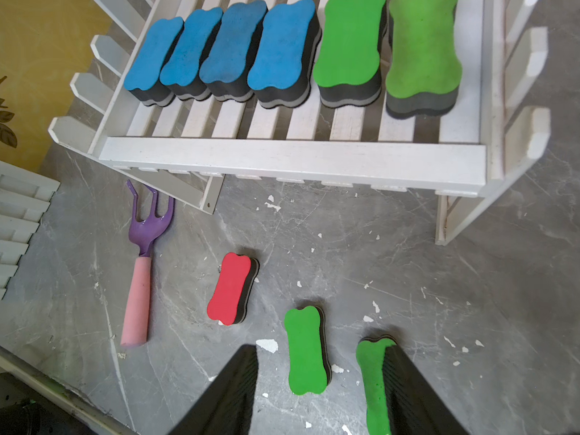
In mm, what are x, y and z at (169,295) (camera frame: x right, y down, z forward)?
(-154, 96, 336)

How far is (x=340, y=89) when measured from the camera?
0.144m

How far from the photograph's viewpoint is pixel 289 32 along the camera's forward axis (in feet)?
0.559

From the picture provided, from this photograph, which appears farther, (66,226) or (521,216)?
(66,226)

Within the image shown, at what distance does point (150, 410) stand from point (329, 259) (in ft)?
0.872

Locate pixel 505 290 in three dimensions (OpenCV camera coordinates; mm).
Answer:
(194, 61, 200)

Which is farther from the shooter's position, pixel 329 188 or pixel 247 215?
pixel 247 215

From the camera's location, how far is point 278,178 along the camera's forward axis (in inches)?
6.36

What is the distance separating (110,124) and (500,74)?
279mm

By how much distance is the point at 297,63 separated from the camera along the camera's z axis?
0.160 metres

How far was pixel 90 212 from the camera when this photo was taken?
0.442 meters

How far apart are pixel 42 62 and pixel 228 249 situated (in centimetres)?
59.1

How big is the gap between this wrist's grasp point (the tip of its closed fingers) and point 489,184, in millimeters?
106

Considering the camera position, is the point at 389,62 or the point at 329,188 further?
the point at 329,188

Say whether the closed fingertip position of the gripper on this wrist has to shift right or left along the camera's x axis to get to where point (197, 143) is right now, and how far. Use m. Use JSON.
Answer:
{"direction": "left", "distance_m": 0.076}

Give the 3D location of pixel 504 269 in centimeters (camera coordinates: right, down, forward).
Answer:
(19.7, 4.5, 20.4)

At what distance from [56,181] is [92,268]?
20.2 centimetres

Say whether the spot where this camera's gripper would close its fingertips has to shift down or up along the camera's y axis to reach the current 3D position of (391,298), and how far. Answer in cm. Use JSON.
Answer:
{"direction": "down", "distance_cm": 2.4}

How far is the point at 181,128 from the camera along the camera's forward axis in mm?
219

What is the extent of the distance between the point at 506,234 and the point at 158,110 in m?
0.340

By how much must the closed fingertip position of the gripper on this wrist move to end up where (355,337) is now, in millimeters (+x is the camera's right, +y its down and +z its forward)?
(56, 60, 144)

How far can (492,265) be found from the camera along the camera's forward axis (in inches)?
8.21

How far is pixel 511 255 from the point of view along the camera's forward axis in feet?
0.672

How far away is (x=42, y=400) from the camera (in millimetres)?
353

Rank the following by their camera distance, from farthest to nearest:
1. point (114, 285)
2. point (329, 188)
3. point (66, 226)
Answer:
point (66, 226) > point (114, 285) > point (329, 188)

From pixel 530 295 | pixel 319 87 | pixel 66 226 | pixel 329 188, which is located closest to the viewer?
pixel 319 87

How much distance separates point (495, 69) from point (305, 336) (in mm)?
234
